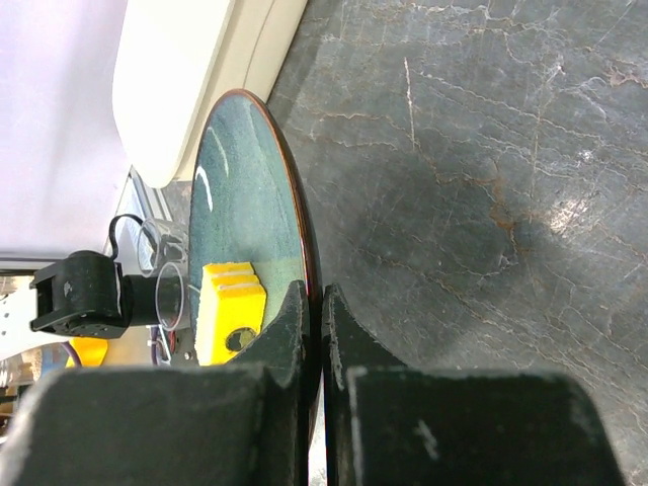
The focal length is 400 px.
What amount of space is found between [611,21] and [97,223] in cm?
79.8

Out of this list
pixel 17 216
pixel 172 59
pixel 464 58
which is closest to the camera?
pixel 464 58

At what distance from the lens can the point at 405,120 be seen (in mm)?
270

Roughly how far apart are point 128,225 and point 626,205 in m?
0.693

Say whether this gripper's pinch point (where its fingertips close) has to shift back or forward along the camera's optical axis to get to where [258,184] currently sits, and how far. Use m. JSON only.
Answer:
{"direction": "forward", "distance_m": 0.042}

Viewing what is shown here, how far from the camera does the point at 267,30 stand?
1.101ft

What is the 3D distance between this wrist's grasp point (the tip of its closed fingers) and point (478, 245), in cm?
12.1

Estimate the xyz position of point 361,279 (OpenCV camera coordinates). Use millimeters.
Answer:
(29, 27, 290)

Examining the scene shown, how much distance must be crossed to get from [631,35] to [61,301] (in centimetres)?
48.0

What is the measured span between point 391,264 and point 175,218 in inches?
14.72

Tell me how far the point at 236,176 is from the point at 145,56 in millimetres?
353

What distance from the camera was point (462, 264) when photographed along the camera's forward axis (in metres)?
0.234

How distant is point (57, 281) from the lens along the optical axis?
15.85 inches

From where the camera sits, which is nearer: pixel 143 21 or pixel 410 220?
pixel 410 220

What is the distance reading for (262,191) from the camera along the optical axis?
0.620 feet

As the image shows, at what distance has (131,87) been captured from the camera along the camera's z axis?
49.9 centimetres

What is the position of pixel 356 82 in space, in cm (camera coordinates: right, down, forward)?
(2.7, -12.5, 30.6)

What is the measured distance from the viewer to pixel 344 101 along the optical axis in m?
0.314

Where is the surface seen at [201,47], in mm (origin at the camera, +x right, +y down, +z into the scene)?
(-103, -168, 336)

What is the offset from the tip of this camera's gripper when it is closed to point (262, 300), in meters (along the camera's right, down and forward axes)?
(-0.029, 0.012, 0.061)

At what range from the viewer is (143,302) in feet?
1.484

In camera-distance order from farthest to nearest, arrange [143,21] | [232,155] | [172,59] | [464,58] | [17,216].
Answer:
[17,216]
[143,21]
[172,59]
[464,58]
[232,155]

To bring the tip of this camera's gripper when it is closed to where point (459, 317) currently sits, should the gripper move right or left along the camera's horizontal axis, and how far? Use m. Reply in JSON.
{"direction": "right", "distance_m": 0.083}

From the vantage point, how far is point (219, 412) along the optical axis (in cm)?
3.7

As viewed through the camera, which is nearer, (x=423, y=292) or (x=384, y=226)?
(x=423, y=292)

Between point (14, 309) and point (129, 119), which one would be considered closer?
point (14, 309)

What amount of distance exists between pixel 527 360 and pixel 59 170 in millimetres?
718
